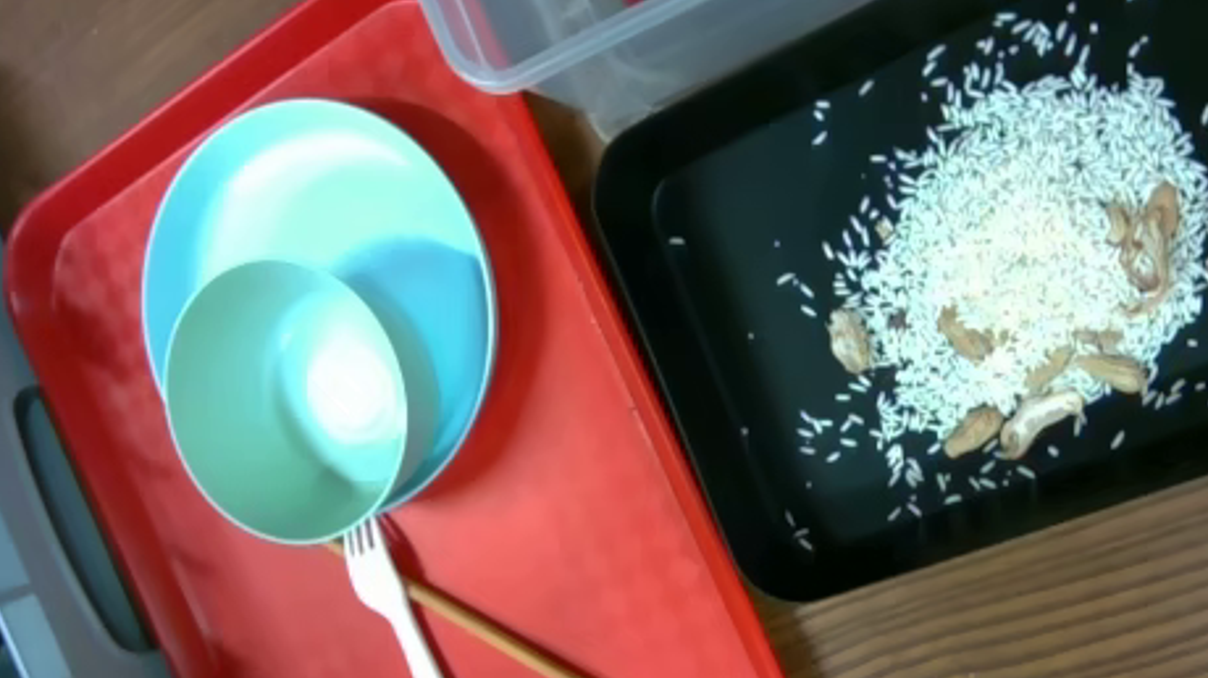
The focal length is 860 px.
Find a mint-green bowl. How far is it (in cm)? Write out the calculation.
Pixel: (282, 374)
Edges: (254, 263), (318, 542)
Span in pixels = sqrt((318 - 254)^2 + (542 - 263)^2) = 286 px
Real span: about 12.1 cm
Distance from the camera = focal length * real span / span in pixels = 860 * 12.1 / 286 = 36.4 cm
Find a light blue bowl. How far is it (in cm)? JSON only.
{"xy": [311, 190], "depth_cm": 38.4}
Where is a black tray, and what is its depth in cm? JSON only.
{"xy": [718, 187], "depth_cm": 34.2}
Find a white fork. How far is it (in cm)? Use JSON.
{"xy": [374, 574], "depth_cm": 39.5}
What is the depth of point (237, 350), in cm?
37.9
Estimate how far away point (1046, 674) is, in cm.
33.6
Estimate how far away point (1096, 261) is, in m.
0.30
